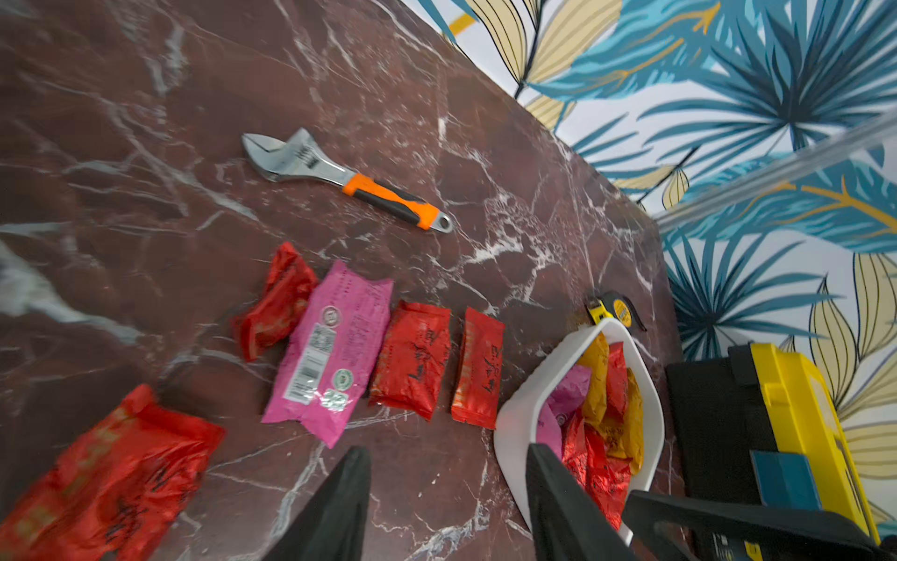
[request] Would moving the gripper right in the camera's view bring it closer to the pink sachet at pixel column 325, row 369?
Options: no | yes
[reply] no
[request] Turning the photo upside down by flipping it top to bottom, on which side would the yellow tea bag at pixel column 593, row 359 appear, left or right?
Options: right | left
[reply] right
